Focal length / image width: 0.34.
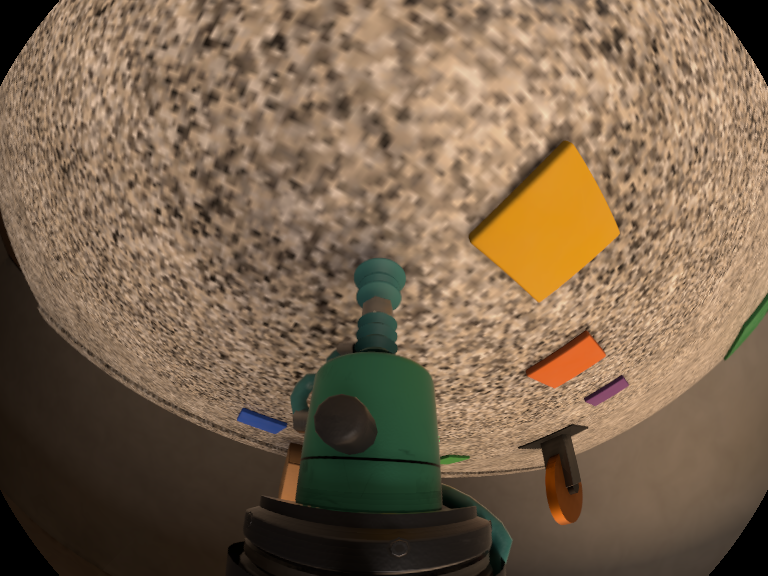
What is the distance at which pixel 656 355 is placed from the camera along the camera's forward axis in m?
0.225

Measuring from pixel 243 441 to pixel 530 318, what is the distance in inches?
23.13

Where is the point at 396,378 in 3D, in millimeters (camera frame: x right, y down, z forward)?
(3, 24, 66)

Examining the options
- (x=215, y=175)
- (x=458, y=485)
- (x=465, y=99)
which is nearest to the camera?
(x=465, y=99)

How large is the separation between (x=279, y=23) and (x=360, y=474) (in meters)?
0.147

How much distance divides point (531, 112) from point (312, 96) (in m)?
0.090

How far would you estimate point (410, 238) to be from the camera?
0.413ft

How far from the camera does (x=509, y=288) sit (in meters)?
0.146

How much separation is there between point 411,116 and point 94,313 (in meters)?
0.419

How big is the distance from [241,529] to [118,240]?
4.624 metres

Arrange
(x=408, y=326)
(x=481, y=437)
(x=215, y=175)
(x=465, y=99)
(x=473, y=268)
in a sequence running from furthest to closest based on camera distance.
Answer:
(x=481, y=437), (x=408, y=326), (x=473, y=268), (x=215, y=175), (x=465, y=99)

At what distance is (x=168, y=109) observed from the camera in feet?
0.243

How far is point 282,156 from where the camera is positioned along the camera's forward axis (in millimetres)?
98

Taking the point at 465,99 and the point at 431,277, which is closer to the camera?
the point at 465,99

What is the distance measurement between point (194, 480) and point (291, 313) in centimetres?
451.5

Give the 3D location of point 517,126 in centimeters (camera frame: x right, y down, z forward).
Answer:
(5.6, -6.8, 8.5)

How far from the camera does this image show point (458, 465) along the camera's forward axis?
1.862ft

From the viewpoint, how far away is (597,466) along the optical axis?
1.399 meters

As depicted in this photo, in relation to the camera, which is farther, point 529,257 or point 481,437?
point 481,437

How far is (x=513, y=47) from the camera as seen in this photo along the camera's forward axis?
0.204 ft

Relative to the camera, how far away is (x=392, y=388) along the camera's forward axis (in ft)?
0.207

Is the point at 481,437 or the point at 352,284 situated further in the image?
the point at 481,437

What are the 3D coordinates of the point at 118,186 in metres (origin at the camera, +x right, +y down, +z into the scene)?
(-0.169, -0.065, 0.095)
